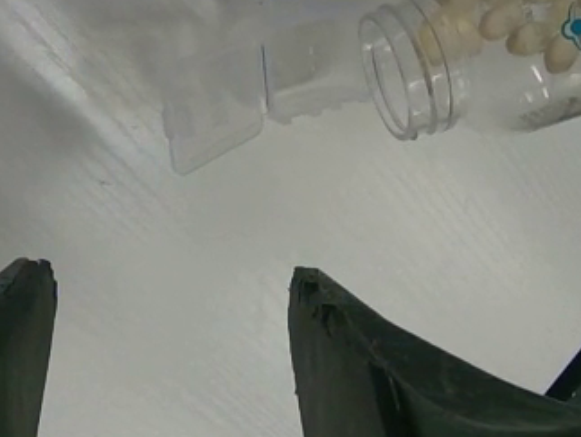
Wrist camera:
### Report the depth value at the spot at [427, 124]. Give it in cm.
18.5

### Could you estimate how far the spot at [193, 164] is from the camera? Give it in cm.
21.5

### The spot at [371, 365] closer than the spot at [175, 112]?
yes

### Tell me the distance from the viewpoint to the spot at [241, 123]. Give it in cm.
21.9

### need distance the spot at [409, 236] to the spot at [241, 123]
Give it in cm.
8.9

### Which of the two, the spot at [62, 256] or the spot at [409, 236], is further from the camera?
spot at [409, 236]

